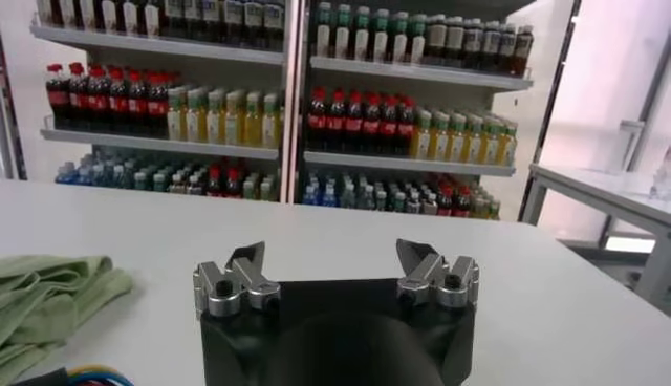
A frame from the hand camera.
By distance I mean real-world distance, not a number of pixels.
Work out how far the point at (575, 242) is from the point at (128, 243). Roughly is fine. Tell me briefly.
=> Looks like 2.6 m.
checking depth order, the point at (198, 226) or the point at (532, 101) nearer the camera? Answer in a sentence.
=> The point at (198, 226) sits closer.
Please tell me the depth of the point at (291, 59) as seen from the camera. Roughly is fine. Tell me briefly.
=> Approximately 1.2 m.
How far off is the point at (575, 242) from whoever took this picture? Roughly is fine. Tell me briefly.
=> Looks like 2.3 m.
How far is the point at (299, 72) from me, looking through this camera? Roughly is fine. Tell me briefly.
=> Around 1.2 m.
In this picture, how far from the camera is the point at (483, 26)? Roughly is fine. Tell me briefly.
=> Roughly 1.3 m.
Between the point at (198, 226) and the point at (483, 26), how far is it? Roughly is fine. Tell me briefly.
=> About 1.3 m apart.
